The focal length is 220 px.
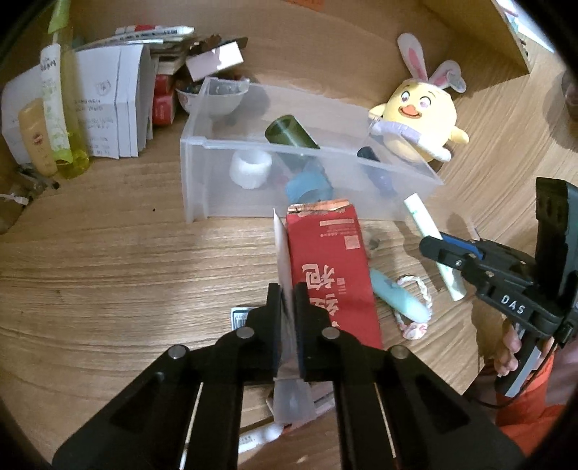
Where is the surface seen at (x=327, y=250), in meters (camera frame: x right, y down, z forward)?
(0.027, 0.012, 0.155)

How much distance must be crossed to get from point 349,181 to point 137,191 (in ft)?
0.64

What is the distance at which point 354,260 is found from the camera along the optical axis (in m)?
0.15

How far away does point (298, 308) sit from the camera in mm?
96

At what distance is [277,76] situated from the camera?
1.041 feet

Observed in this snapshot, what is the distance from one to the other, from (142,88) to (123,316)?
215 mm

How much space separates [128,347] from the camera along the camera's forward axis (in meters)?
0.10

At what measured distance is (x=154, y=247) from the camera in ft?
0.49

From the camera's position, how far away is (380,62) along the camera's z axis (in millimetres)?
321

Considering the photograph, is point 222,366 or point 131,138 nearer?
point 222,366

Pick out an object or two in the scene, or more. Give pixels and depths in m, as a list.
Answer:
- flat white tube (280, 246): 0.149 m
- red packet (332, 278): 0.145 m
- green bottle (289, 134): 0.214 m
- barcoded box (238, 315): 0.135 m
- white jar (251, 168): 0.145 m
- light blue tube (397, 300): 0.159 m

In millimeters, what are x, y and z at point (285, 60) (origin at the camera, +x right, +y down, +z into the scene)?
(-6, -296, 295)

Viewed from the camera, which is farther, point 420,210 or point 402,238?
point 402,238

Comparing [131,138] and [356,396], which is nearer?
[356,396]

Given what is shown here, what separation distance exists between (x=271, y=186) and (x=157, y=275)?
108mm

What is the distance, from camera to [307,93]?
9.74 inches

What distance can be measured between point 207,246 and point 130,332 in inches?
3.47

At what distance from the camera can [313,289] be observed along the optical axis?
0.467ft
